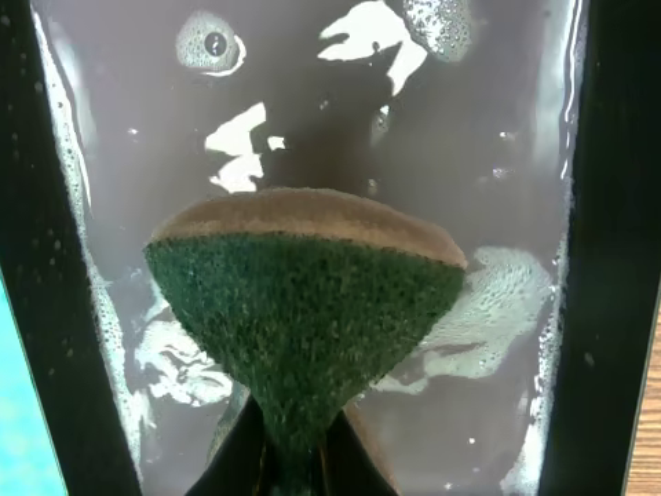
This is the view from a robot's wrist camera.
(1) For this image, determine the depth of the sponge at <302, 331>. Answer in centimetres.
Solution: 7.4
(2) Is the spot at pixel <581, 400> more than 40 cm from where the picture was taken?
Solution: no
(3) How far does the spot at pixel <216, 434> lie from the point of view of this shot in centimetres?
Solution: 19.0
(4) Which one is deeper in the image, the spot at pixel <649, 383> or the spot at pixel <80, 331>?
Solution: spot at pixel <649, 383>
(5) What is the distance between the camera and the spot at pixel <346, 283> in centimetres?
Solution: 7.5
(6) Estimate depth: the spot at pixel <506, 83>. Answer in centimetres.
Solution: 14.9
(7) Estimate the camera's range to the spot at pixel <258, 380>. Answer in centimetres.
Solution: 7.5
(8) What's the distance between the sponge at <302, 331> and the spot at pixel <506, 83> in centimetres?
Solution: 11.8
